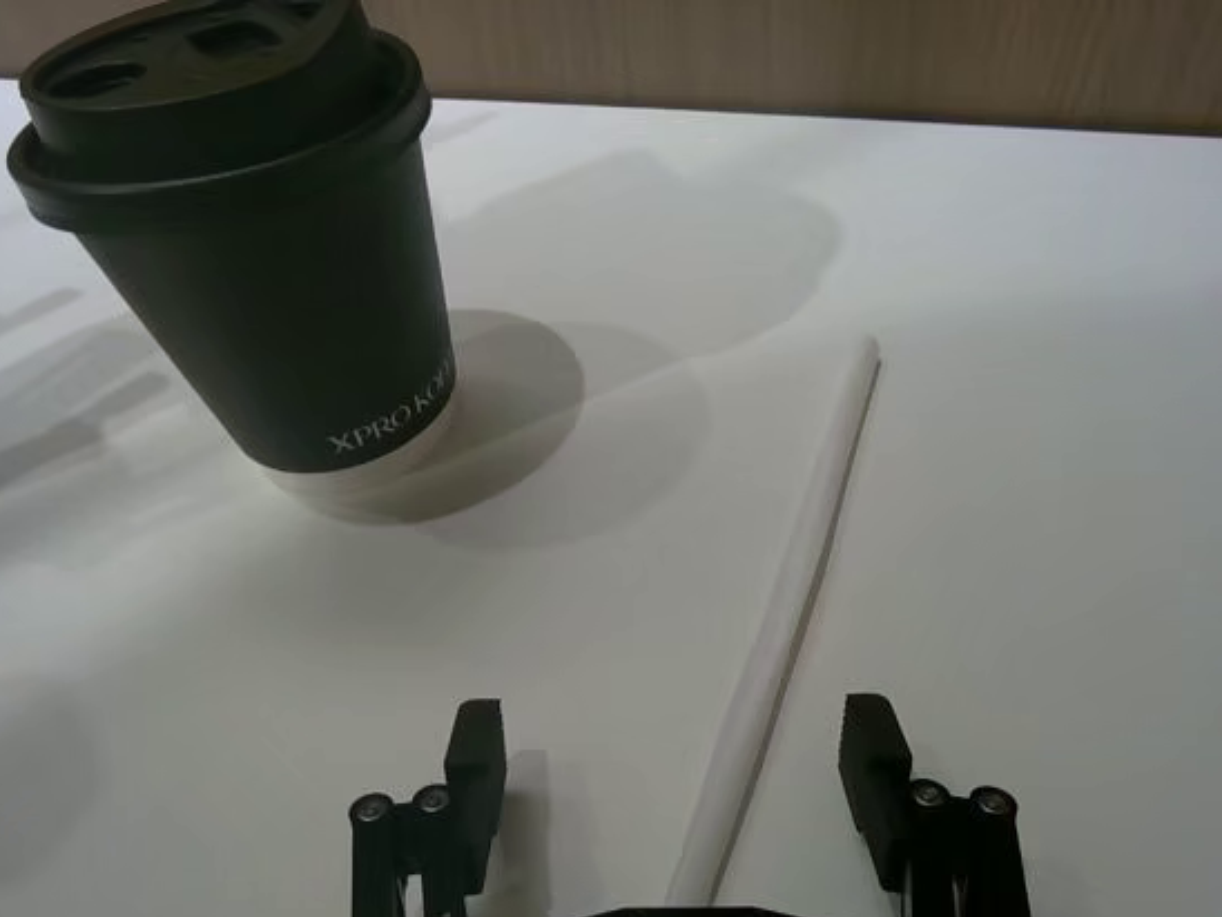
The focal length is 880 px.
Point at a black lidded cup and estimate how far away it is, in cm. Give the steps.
Position in the image: (257, 244)
Edge pixels: (90, 252), (431, 218)
Span in the image = √((431 − 90)² + (252 − 218)²) = 343 px
Real span ≈ 7.2 cm
Depth = focal length × real span ÷ span in the image = 880 × 7.2 ÷ 343 = 18.5 cm
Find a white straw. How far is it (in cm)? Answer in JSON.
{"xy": [797, 583], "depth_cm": 20.9}
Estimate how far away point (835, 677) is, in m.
0.191
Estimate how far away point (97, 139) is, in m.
0.163
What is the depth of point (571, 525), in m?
0.228
